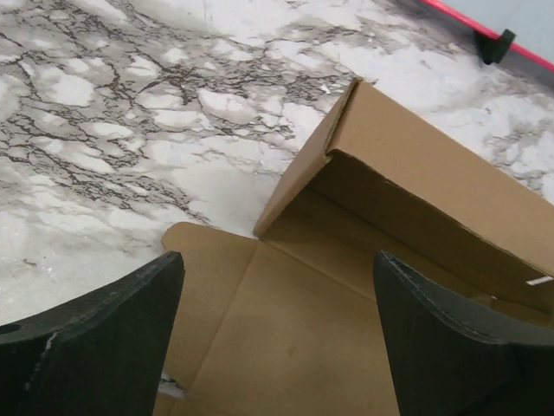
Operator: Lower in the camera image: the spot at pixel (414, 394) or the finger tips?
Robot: the spot at pixel (414, 394)
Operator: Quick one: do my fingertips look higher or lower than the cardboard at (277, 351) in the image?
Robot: higher
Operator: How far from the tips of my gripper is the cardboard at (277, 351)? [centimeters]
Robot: 7.7
